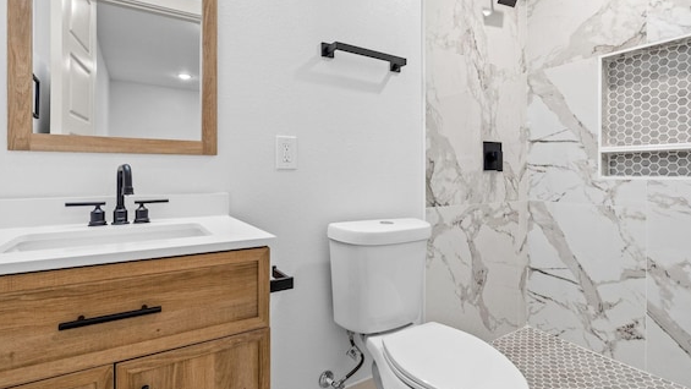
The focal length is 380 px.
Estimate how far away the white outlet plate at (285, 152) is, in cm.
141.4
